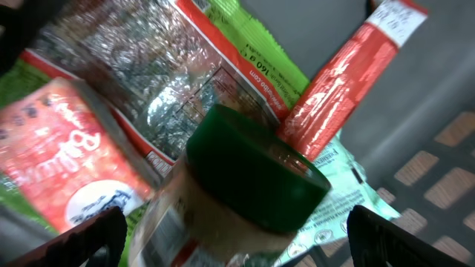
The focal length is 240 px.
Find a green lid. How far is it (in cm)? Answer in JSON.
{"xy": [253, 173], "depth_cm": 8.3}
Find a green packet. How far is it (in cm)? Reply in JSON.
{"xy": [241, 28], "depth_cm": 13.9}
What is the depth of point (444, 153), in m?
0.15
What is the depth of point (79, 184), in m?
0.12
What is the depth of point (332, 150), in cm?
15.1
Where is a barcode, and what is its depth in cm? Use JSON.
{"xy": [168, 237], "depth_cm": 8.9}
